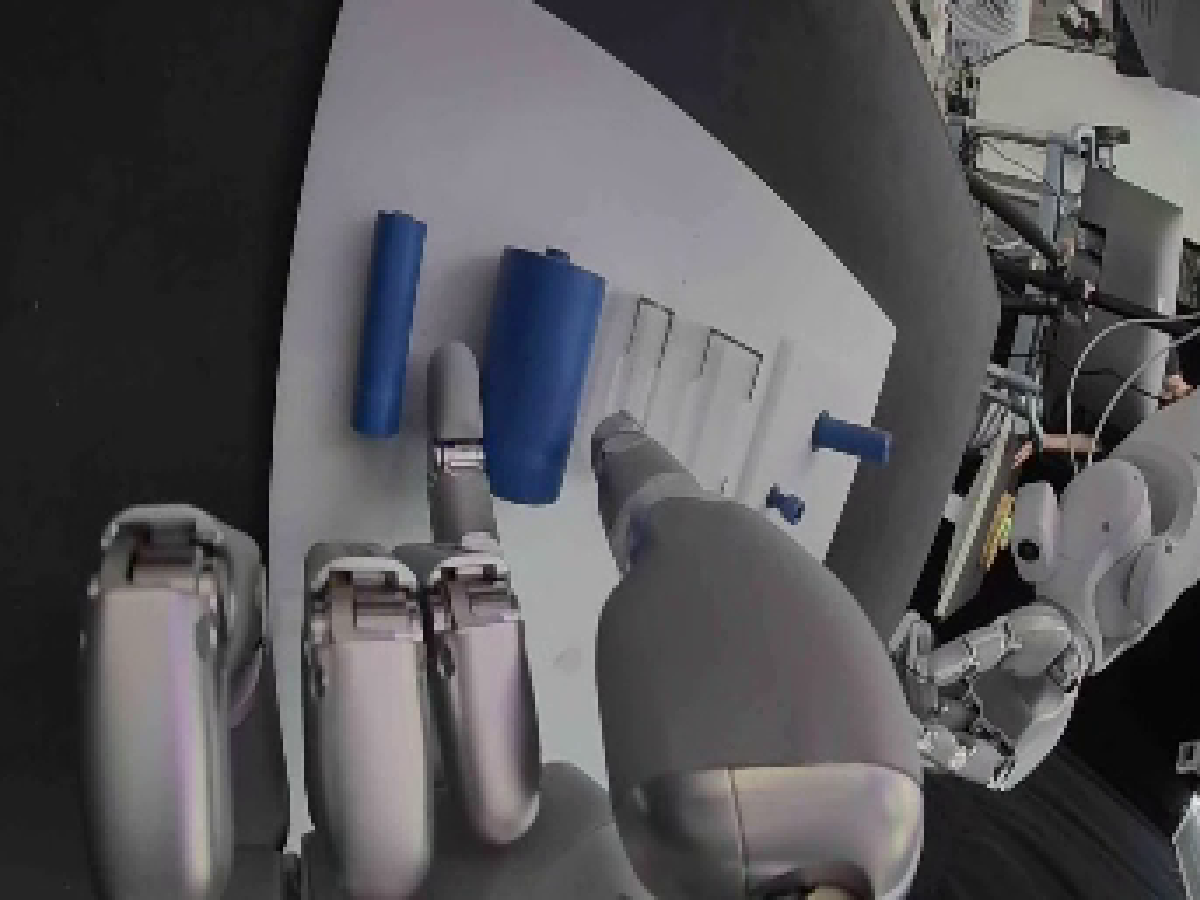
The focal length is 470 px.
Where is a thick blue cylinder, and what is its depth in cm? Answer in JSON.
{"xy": [544, 320], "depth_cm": 12.6}
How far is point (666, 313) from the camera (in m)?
0.17
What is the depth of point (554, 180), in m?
0.14
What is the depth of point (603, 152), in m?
0.15
